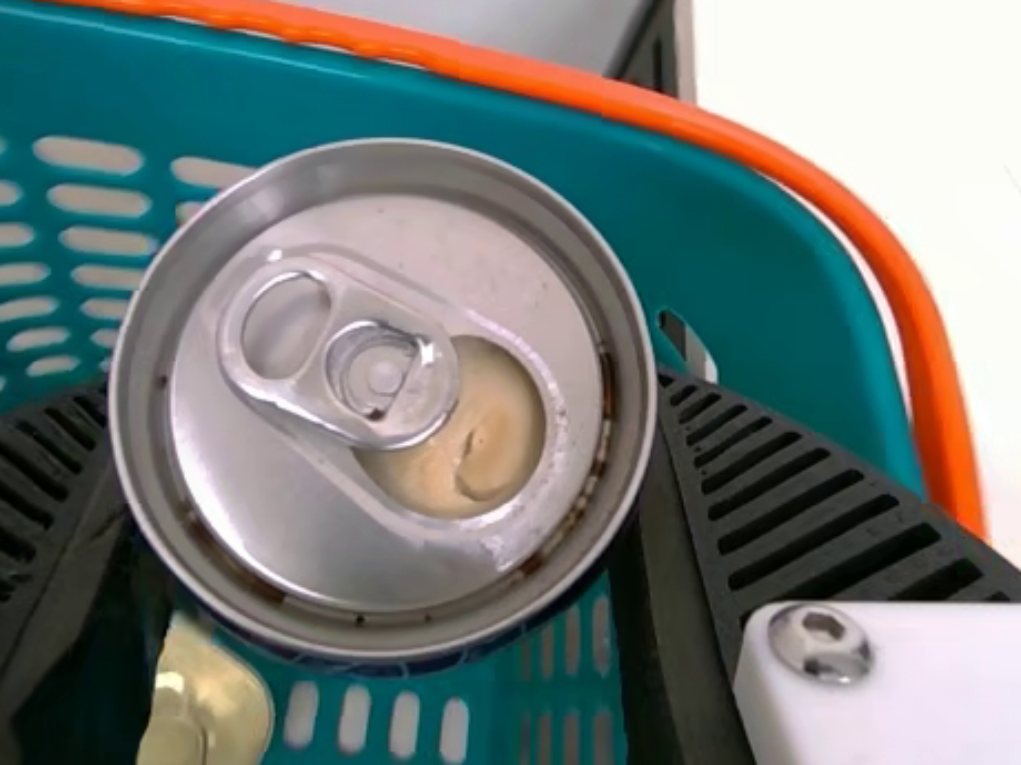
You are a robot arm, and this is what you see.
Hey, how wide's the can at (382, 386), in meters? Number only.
0.062
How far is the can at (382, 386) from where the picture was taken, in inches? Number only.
3.9
